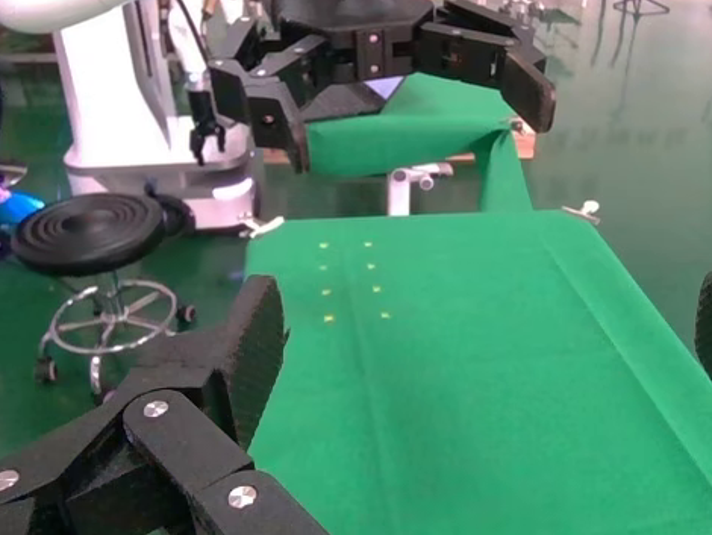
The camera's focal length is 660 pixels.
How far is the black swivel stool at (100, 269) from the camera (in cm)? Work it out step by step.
Real size: about 38.8 cm
Endpoints: (87, 194), (116, 353)
Apparent size = sqrt((116 - 87)^2 + (353 - 194)^2) = 162 px
Distance from the camera = focal length * real size / apparent size = 660 * 38.8 / 162 = 158.1 cm
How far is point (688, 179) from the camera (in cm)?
256.3
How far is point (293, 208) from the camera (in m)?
2.080
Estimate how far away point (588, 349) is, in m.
0.848
